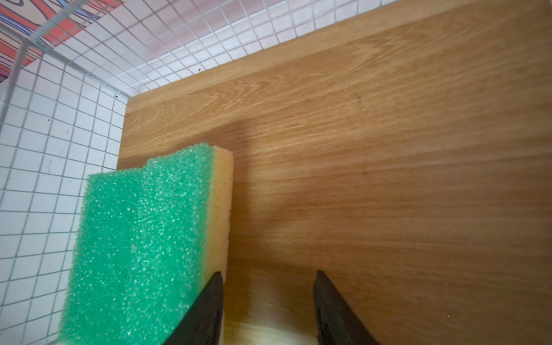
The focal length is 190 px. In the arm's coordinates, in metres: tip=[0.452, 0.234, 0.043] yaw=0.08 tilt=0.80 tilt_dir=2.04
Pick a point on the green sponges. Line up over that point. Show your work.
Green sponges: pixel (140, 239)
Where the gripper would land: (273, 278)
Error right in the image ~ -0.078 m
Error up in the image ~ 0.017 m
Image right, in the arm's axes = (cos(yaw), sin(yaw)) = (cos(0.08), sin(0.08)) = (0.997, 0.080)
Image up, in the arm's axes = (-sin(yaw), cos(yaw)) = (-0.080, 0.997)
Move = error right * image right + error up * image up = -0.078 * (0.997, 0.080) + 0.017 * (-0.080, 0.997) = (-0.079, 0.011) m
Goal = tip + move = (0.452, 0.234) + (-0.079, 0.011) = (0.373, 0.245) m
Length of the move = sqrt((-0.079)**2 + 0.011**2) = 0.080 m
Lined up already (within 0.02 m)? 0.080 >= 0.02, so no
